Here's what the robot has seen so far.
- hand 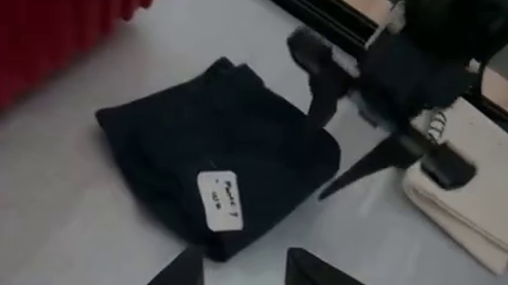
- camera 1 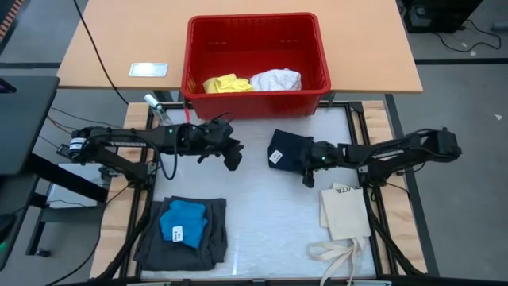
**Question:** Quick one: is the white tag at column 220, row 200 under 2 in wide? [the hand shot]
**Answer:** yes

